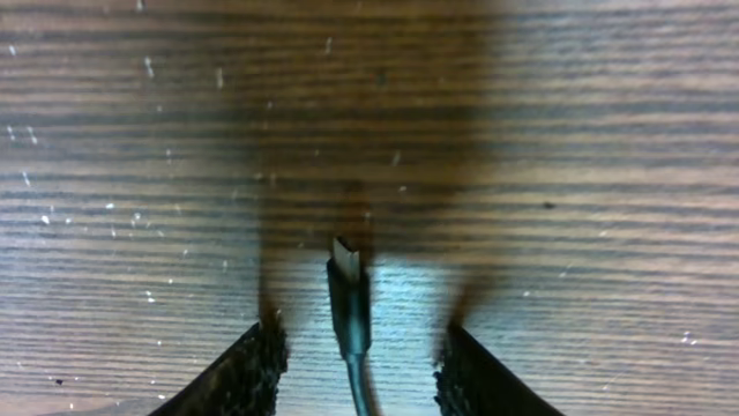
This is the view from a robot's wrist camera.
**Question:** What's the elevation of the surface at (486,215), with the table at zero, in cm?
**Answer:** Its height is 0.0cm.

